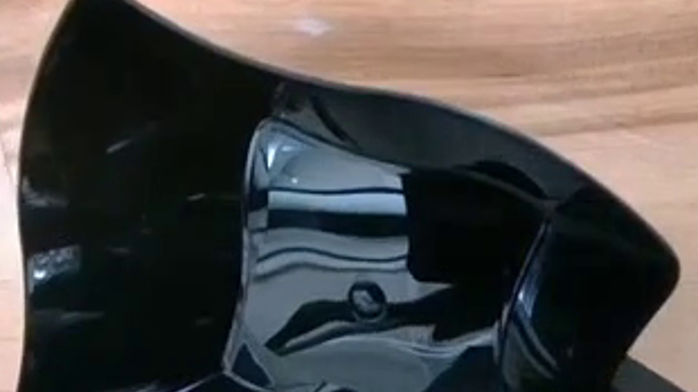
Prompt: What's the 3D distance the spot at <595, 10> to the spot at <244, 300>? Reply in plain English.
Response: Straight-line distance, the spot at <595, 10> to the spot at <244, 300>: 7.5 centimeters.

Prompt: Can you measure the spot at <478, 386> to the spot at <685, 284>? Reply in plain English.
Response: The Euclidean distance from the spot at <478, 386> to the spot at <685, 284> measures 4.4 centimeters.

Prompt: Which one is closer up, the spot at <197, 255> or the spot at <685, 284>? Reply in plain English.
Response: Comparing how far the spot at <197, 255> and the spot at <685, 284> are from the camera, the nearer is the spot at <685, 284>.

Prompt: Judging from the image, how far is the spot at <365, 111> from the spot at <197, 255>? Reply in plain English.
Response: The Euclidean distance from the spot at <365, 111> to the spot at <197, 255> measures 3.8 centimeters.

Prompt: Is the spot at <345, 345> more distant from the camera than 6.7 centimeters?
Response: yes

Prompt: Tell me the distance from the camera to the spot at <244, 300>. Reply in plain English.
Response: The spot at <244, 300> is at a depth of 13.0 centimeters.

